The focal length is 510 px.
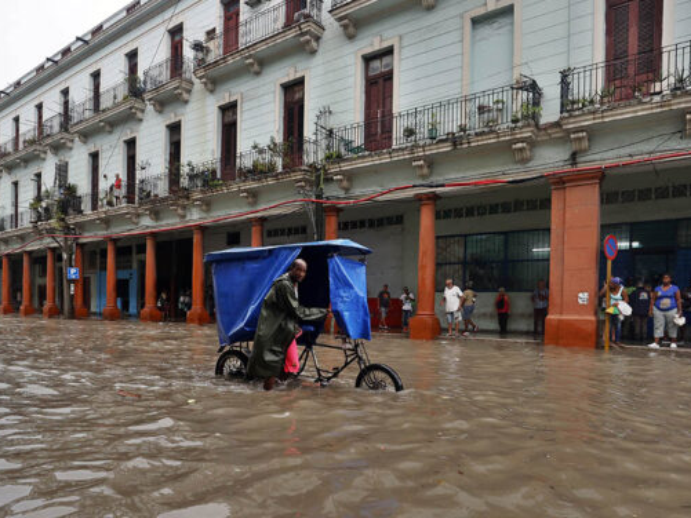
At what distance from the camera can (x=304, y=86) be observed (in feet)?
56.3

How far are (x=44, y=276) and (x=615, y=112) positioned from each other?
33.9 metres

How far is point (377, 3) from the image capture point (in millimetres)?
14777

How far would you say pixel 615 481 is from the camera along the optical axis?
3.39 metres

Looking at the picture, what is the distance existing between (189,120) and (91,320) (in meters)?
10.4

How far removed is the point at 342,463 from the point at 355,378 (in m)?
3.59

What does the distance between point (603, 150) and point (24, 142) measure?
1163 inches

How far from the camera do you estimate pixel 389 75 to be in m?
15.4

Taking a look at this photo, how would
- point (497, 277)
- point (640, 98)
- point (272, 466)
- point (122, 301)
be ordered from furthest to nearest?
point (122, 301), point (497, 277), point (640, 98), point (272, 466)

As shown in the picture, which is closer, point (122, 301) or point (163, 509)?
point (163, 509)

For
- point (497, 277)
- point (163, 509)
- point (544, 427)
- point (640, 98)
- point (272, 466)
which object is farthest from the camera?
point (497, 277)

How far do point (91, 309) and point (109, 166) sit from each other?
9764mm

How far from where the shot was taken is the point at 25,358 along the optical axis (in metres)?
9.18

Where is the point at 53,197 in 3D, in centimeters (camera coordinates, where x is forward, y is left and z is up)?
(2635, 1561, 327)

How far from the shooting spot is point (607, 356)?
33.5ft

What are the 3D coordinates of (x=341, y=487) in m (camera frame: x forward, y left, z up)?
(3.22, 0.03, -1.45)

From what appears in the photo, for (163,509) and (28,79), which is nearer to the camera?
(163,509)

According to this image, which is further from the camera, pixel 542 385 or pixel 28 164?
pixel 28 164

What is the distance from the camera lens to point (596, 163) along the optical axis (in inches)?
459

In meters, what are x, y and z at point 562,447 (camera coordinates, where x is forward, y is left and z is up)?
(4.10, -1.70, -1.49)

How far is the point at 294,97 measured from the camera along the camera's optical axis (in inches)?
694

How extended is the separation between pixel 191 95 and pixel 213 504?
20.3m

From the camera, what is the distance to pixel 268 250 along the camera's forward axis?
656cm
